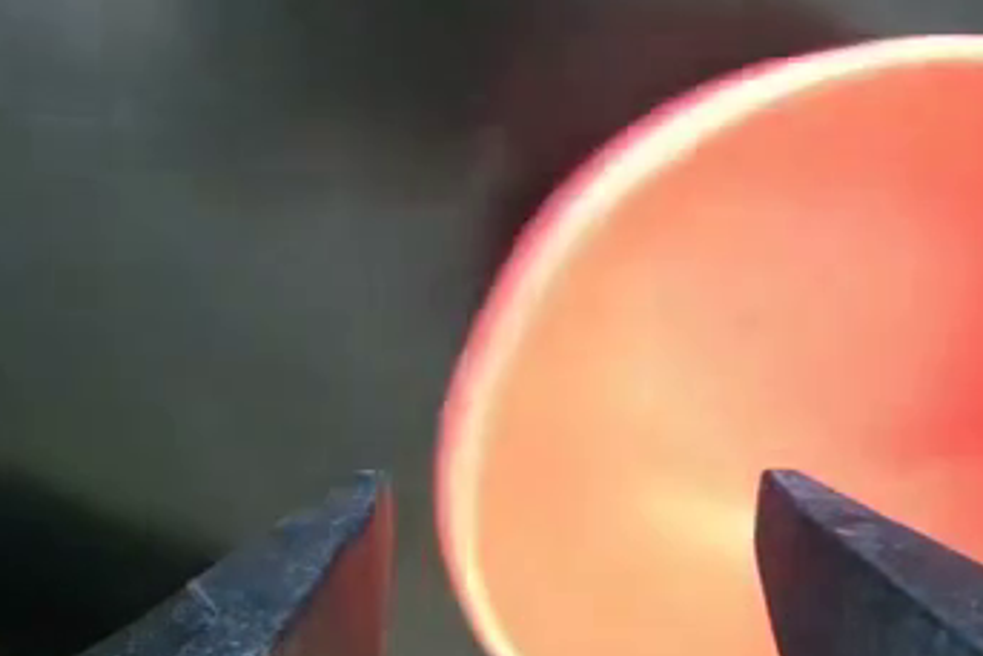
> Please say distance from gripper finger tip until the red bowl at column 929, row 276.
12.1 cm.
